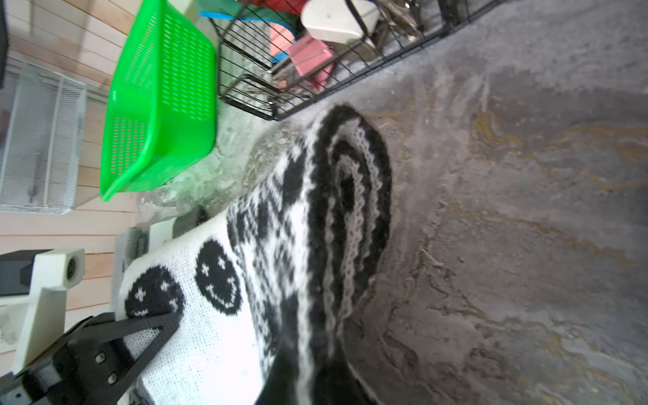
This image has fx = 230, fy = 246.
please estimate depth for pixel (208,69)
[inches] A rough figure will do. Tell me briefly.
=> Looks like 15 inches.
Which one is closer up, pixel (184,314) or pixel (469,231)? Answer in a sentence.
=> Pixel (469,231) is closer.
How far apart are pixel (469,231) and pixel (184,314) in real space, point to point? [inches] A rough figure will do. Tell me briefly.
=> Estimated: 10 inches.
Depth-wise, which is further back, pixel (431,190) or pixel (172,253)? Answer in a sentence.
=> It would be pixel (172,253).
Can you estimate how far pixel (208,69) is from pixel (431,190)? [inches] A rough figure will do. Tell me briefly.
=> About 15 inches.
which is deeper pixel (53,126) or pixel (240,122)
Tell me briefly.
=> Pixel (53,126), by depth.
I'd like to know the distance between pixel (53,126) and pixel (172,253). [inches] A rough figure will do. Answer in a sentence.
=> It comes to 28 inches.
